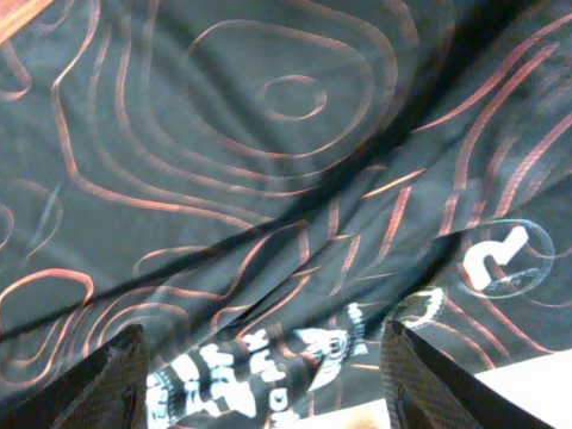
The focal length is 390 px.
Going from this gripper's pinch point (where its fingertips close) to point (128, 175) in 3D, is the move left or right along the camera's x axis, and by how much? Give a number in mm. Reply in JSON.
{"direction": "left", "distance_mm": 80}

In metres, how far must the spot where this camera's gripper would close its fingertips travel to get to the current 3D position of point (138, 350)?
0.029

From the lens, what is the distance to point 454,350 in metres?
0.221

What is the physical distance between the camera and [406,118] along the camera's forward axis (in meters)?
0.181

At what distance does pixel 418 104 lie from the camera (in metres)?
0.178

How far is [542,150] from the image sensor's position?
180 mm

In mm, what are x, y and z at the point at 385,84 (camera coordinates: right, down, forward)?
(45, -59, 177)

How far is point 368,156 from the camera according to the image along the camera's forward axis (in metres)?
0.189

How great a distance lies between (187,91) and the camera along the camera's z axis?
18.6 cm

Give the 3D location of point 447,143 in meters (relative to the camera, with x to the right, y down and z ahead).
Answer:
(0.074, -0.033, 0.183)

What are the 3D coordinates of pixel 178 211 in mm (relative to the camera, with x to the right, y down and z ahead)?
(-59, -2, 209)

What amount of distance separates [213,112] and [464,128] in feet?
0.384

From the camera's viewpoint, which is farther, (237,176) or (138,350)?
(237,176)

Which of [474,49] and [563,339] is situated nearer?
[474,49]

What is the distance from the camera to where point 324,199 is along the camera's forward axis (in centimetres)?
19.9

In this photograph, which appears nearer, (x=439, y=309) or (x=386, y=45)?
(x=386, y=45)

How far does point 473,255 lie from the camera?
0.657 feet

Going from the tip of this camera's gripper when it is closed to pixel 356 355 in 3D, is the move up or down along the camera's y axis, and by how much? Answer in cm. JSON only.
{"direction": "down", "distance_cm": 4.8}

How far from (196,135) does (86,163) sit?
0.066 metres

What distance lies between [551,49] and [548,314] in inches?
5.08

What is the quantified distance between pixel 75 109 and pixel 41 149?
0.033 meters

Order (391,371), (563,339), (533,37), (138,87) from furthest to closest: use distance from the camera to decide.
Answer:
(563,339) → (138,87) → (533,37) → (391,371)

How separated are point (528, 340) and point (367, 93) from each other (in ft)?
0.515

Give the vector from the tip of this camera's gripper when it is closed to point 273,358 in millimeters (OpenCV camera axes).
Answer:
(-2, 53, 142)

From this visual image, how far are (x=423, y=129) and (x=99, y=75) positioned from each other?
0.525 feet

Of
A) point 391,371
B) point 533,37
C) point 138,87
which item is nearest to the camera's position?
point 391,371

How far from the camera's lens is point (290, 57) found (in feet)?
0.580
